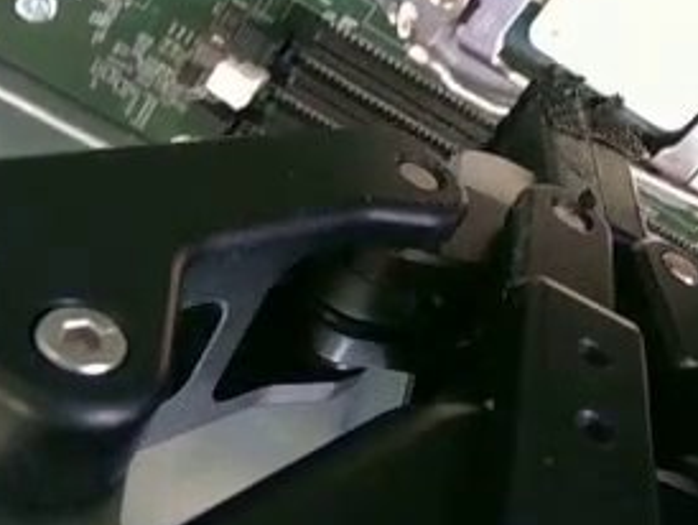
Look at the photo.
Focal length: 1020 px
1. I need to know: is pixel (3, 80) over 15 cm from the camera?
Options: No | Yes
Yes
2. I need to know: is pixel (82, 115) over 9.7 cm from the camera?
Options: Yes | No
Yes
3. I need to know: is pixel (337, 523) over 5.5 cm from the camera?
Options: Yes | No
Yes
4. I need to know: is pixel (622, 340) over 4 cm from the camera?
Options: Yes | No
Yes
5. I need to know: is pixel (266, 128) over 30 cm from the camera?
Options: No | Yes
No
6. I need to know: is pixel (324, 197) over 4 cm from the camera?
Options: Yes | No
Yes
